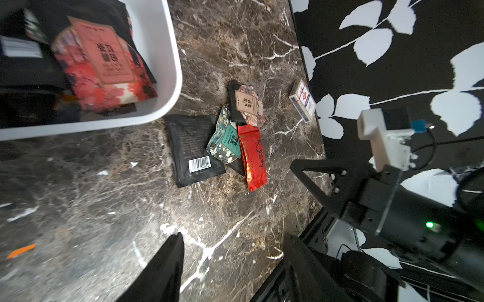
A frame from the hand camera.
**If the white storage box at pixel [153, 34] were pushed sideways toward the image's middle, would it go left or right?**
Right.

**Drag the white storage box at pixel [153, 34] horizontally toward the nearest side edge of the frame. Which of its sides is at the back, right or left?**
Right.

